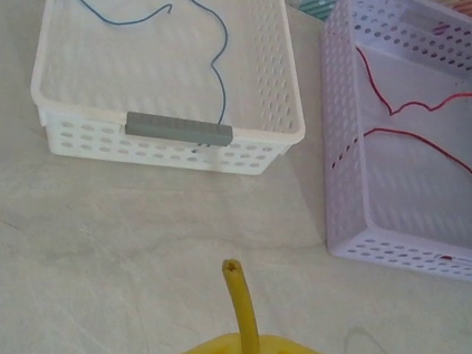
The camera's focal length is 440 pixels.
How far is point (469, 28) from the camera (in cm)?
55.4
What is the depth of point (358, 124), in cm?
39.3
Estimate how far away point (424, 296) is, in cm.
43.3
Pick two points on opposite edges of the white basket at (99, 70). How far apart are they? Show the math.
Physical span ≈ 21.4 cm
Opposite edges: (38, 49), (291, 49)
Span in the image = 291 − 38 = 253 px
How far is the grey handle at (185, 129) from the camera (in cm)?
32.2
